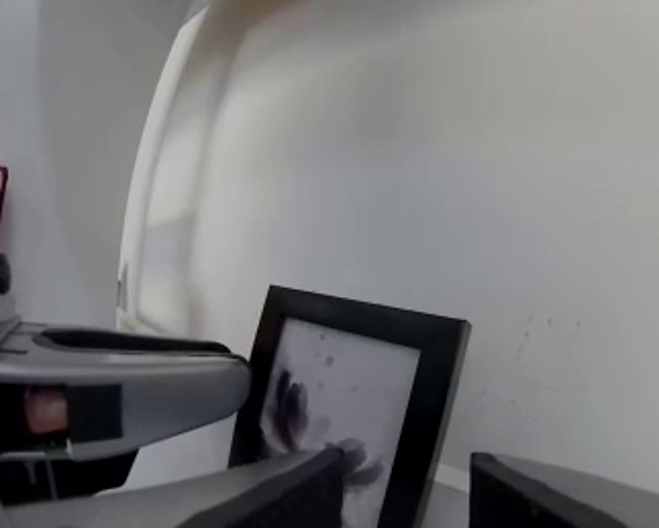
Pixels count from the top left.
Q: quick q: the point at (431, 272) farther from cam than the point at (378, 465)?
A: yes
Q: Find the distance between the point at (613, 363) and the camera. In millimetres, please. Use a full sentence.
A: Looking through the camera, the point at (613, 363) is about 98 mm away.
Q: From this vantage point, how far off is the point at (398, 261) in millimetres? Use a full sentence.
A: Judging by eye, the point at (398, 261) is 192 mm from the camera.
Q: Compared with the point at (629, 406), is the point at (300, 151) closer to the camera?
A: no
Q: So how far away from us is the point at (362, 457) in this picture in millimetres? Use a full sentence.
A: Seen from the camera, the point at (362, 457) lies at a depth of 119 mm.
